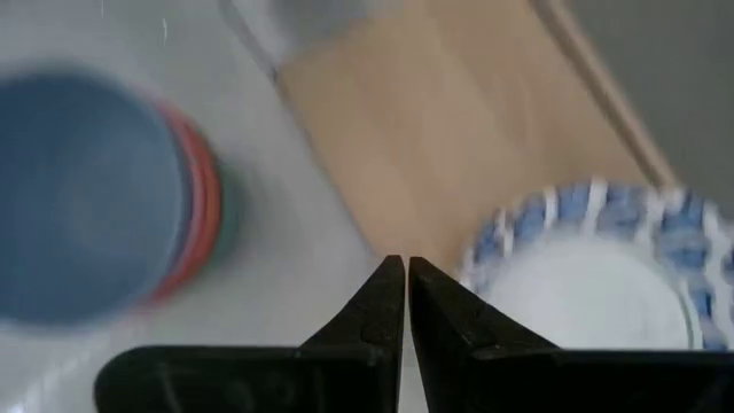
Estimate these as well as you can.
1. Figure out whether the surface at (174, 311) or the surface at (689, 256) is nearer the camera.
the surface at (689, 256)
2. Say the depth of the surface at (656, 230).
22.6 centimeters
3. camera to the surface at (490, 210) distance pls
26.5 centimeters
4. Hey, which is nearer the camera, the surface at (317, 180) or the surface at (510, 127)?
the surface at (510, 127)
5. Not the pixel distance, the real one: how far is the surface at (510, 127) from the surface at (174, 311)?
30.1 centimeters
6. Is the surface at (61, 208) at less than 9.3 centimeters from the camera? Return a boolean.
false
